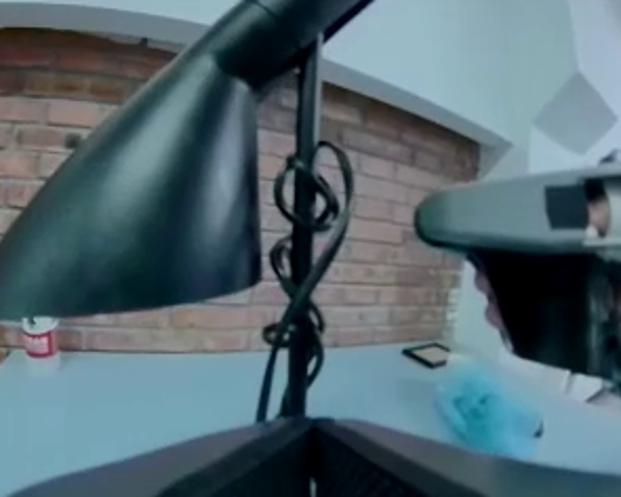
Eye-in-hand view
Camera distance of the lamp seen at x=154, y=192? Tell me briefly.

10.2cm.

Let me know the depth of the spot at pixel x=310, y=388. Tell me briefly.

Somewhere near 59.1cm.

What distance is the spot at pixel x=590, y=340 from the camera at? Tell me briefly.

About 12.0cm.

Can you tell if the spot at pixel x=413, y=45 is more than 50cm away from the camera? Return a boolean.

true

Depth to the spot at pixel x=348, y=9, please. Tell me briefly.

Estimated at 14.3cm.

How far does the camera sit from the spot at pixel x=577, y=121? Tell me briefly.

About 82.0cm.

